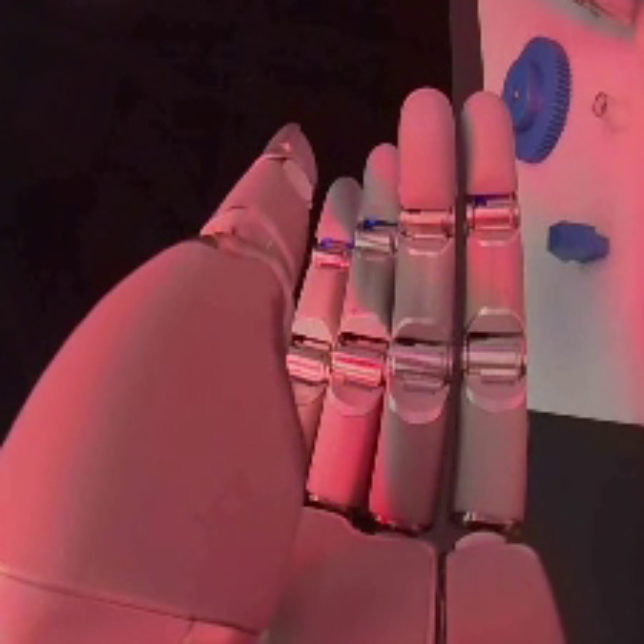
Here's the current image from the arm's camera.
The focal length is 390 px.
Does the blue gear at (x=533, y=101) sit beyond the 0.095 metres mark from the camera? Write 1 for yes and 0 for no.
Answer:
1
